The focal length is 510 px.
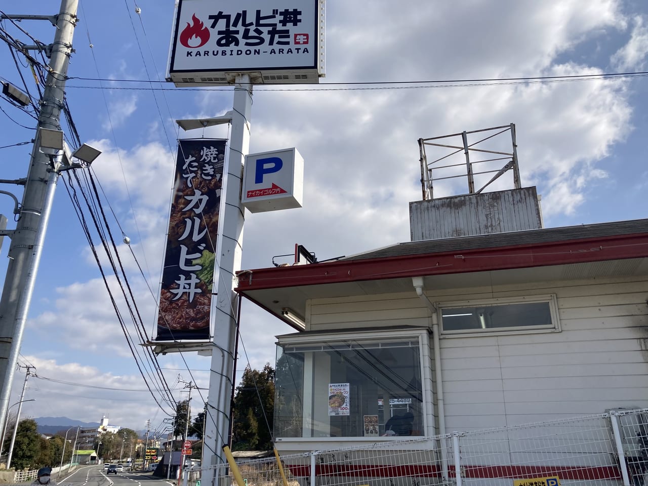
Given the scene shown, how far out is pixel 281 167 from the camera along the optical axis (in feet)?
30.5

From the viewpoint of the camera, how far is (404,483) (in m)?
7.39

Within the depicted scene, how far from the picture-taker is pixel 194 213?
9.28 m

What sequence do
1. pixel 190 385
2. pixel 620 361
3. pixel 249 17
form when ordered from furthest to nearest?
pixel 190 385 → pixel 249 17 → pixel 620 361

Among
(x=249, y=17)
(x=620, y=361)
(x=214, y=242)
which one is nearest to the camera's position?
(x=620, y=361)

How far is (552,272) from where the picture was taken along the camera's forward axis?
312 inches

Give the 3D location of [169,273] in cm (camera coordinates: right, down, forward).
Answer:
(-272, 54, 898)

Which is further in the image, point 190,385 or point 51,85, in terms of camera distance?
point 190,385

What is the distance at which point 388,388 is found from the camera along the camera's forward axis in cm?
799

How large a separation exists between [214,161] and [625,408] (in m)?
7.81

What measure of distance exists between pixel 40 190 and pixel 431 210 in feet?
28.3

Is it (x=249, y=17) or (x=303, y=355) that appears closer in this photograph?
(x=303, y=355)

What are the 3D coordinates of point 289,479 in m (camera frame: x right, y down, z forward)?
(-0.54, 3.71, 8.05)

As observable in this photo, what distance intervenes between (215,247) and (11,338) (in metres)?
3.35

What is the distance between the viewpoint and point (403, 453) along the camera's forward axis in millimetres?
6914

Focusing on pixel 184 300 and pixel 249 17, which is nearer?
pixel 184 300

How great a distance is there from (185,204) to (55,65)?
9.98 feet

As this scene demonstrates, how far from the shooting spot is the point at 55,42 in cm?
858

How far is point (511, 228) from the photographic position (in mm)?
11844

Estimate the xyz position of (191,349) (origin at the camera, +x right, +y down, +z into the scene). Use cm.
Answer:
(-228, 183, 877)

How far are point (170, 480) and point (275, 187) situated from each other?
49.6 metres

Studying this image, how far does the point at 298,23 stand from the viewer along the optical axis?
1084 cm

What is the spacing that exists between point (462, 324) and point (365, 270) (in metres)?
1.86
